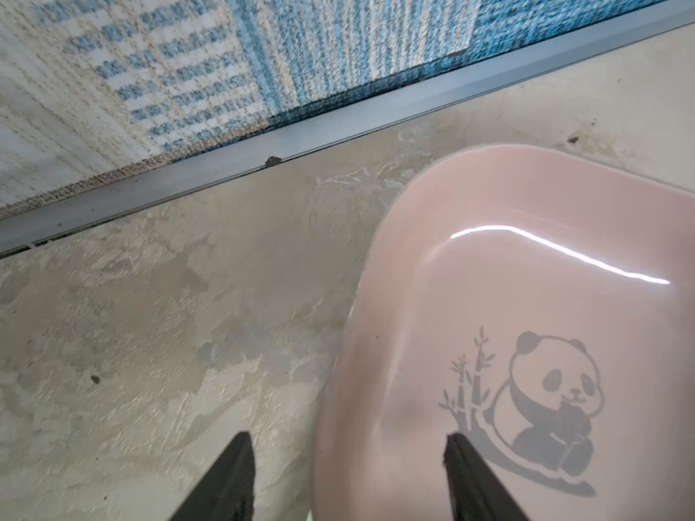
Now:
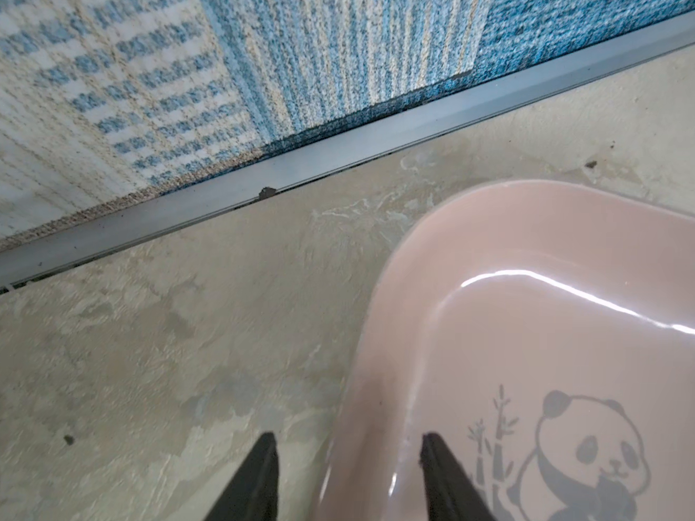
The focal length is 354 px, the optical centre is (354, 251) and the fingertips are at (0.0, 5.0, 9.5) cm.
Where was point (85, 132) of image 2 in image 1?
[106, 98]
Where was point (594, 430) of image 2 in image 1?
[559, 364]
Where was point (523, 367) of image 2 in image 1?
[500, 310]
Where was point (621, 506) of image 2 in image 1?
[578, 425]
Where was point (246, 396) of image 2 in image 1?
[255, 342]
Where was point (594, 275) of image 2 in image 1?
[567, 231]
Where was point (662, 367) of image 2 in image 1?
[620, 311]
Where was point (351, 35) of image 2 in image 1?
[355, 12]
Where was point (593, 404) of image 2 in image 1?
[559, 343]
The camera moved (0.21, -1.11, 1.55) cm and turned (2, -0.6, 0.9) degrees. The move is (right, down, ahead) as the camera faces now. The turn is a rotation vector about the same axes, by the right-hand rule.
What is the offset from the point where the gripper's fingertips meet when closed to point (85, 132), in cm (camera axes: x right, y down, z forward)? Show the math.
Match in image 1: (106, 98)
Lens distortion: small
Without the rotation = (106, 98) rotated by (-2, 0.6, -0.9) degrees = (113, 117)
Shift in x = 113 - 85 = 28 px
Pixels from centre = 113 - 354 = -241 px
Depth = (focal length * move right - pixels from centre * move ahead) / shift = (354 * 0.21 - (-241) * 1.55) / 28 = (74.34 - (-373.55)) / 28 = 447.89 / 28 = 16.0 cm
Right of the camera ≈ -12.1 cm
Down from the camera ≈ -5.0 cm
From the fingertips = (right, down, depth) - fingertips = (-12.1, -5.0, 16.0) - (0.0, 5.0, 9.5) = (-12.1, -10.0, 6.5) cm
Between the fingers? no
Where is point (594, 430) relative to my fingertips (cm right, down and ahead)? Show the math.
Match in image 1: (559, 364)
Lens distortion: small
Without the rotation = (559, 364) rotated by (-2, 0.6, -0.9) degrees = (568, 375)
Shift in y = 375 - 430 = -55 px
Pixels from centre = 375 - 251 = 124 px
Depth = (focal length * move down - pixels from centre * move ahead) / shift = (354 * (-1.11) - 124 * 1.55) / (-55) = (-392.94 - 192.2) / (-55) = -585.14 / (-55) = 10.6 cm
Right of the camera ≈ 7.2 cm
Down from the camera ≈ 5.0 cm
From the fingertips = (right, down, depth) - fingertips = (7.2, 5.0, 10.6) - (0.0, 5.0, 9.5) = (7.2, 0.0, 1.1) cm
Between the fingers? no
